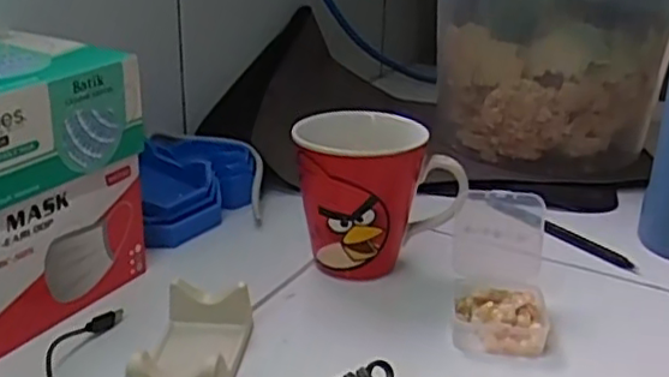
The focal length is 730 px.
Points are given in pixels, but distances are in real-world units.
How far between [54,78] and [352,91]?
456mm

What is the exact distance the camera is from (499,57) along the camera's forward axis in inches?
25.81

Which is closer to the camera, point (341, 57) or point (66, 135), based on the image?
point (66, 135)

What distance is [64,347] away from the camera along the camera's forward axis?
404mm

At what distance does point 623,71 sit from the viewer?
2.049 feet

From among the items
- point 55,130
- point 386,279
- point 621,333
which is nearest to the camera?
point 55,130

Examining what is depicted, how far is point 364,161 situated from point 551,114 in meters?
0.273

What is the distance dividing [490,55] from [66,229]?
0.403 metres

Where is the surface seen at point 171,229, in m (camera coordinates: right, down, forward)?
(-0.117, 0.030, 0.524)

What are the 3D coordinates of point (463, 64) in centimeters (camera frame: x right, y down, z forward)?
(11.6, -11.2, 66.1)

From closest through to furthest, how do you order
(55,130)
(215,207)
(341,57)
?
(55,130), (215,207), (341,57)

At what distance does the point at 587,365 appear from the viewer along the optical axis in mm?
409

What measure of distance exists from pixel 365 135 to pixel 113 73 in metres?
0.178

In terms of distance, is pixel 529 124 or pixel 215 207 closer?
pixel 215 207

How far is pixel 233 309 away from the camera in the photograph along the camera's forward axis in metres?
0.421

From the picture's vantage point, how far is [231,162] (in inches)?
22.62

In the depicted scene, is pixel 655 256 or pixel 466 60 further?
pixel 466 60

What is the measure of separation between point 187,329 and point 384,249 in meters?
0.136

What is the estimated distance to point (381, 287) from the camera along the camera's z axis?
492 millimetres

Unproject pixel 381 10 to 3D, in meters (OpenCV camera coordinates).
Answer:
(0.075, -0.286, 1.171)

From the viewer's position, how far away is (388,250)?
0.477m

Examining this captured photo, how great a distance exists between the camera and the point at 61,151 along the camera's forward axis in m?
0.398

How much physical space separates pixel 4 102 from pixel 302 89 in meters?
0.432
